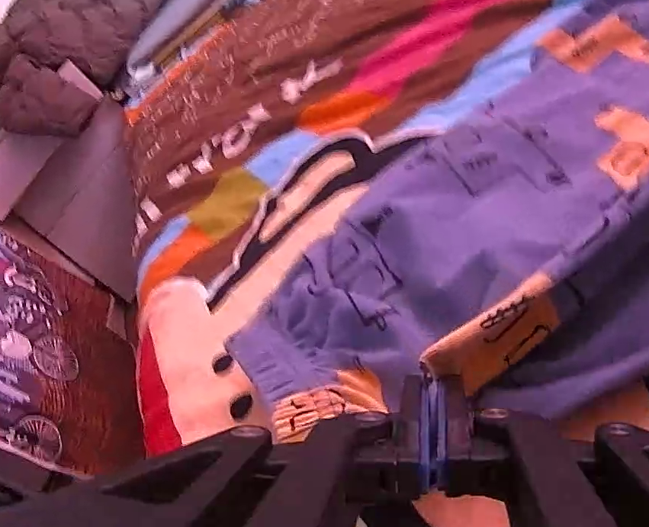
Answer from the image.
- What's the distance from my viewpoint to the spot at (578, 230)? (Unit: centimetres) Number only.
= 18.3
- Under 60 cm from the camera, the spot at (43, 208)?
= no
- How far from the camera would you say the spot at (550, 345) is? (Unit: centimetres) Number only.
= 17.0
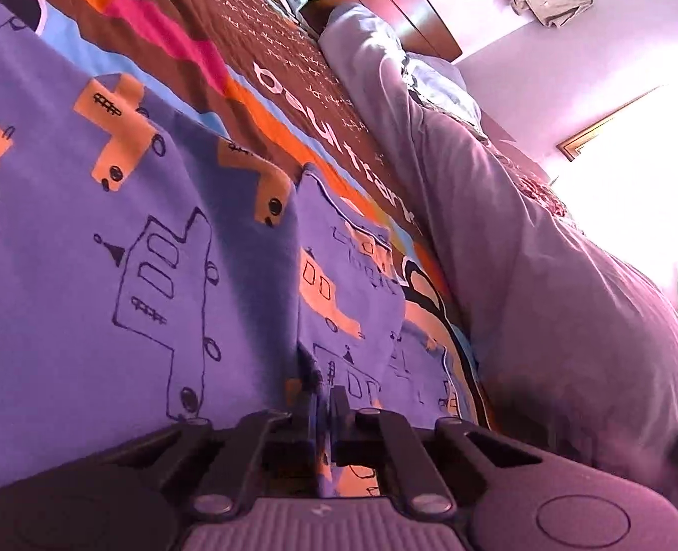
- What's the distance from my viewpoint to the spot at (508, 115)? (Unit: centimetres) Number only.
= 150.0
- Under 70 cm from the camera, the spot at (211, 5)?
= yes
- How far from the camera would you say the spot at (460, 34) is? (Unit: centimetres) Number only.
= 169.6
